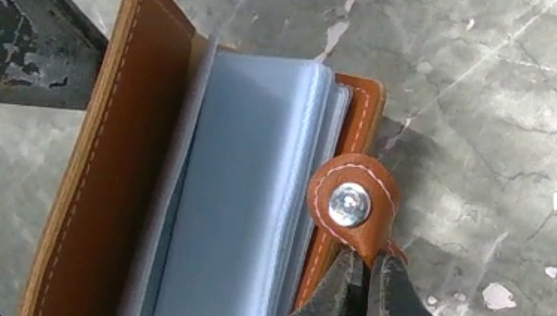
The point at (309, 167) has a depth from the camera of 15.8 cm.
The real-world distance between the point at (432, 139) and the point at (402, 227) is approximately 2.5 cm.
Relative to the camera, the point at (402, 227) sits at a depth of 17.5 cm.
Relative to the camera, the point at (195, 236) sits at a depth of 17.0 cm.
